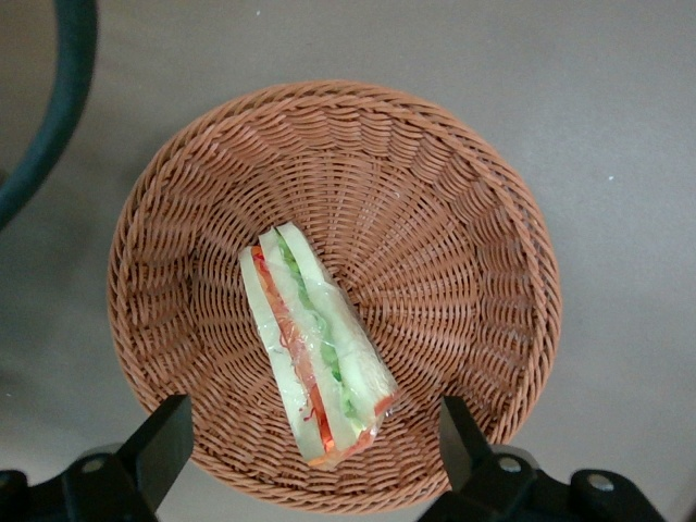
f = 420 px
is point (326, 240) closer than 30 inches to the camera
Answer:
yes
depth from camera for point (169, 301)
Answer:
I'd estimate 309 millimetres.
